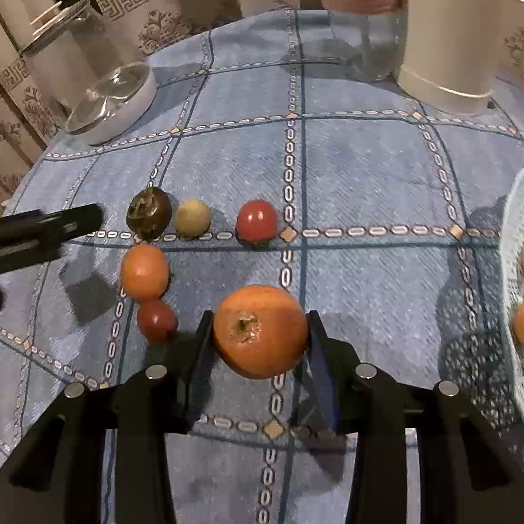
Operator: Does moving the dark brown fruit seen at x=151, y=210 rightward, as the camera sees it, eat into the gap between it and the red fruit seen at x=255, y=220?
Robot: yes
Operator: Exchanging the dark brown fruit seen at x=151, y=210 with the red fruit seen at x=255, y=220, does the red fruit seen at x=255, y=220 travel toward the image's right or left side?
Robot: left
